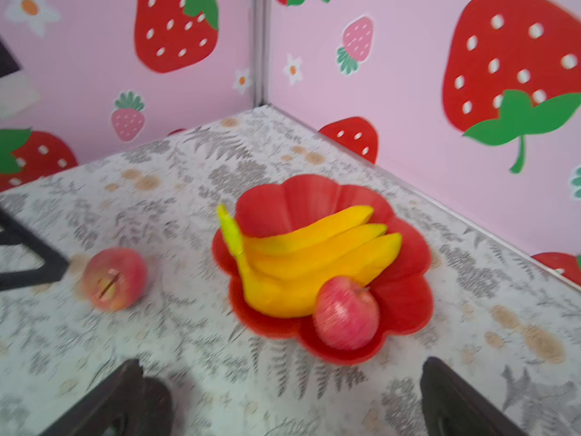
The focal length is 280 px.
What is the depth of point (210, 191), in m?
0.468
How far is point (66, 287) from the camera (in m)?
0.333
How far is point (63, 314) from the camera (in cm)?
30.9
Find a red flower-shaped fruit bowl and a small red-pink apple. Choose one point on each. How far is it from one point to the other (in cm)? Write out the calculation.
Red flower-shaped fruit bowl: pixel (276, 208), depth ≈ 40.9 cm
Small red-pink apple: pixel (347, 311), depth ≈ 24.9 cm
Gap across the image ≈ 10.8 cm
Depth gap = 40.9 − 24.9 = 16.0 cm
Straight-line distance = √(gap across the image² + depth gap²) = √(10.8² + 16.0²) = 19.3 cm
